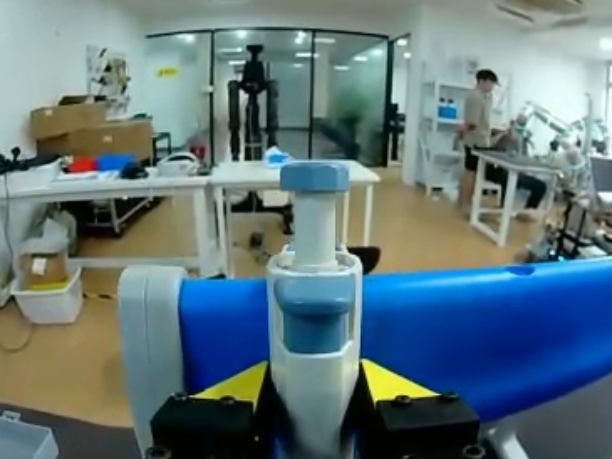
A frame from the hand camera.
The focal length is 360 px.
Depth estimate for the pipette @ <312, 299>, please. Approx. 8.3 centimetres.
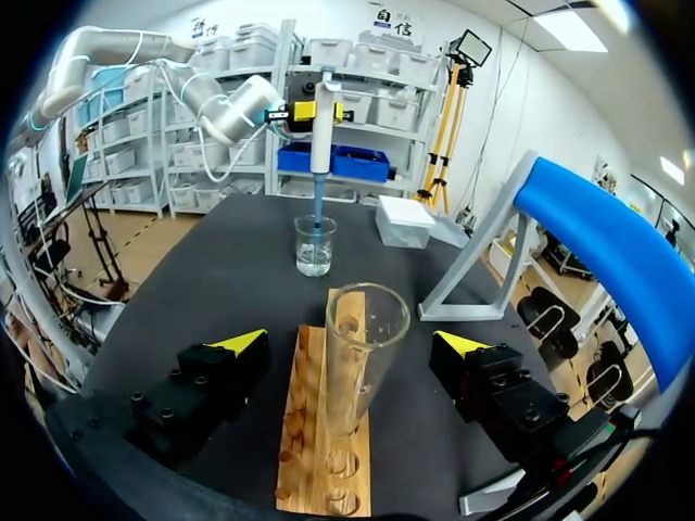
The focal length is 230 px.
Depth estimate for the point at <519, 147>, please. Approx. 192.1 centimetres.
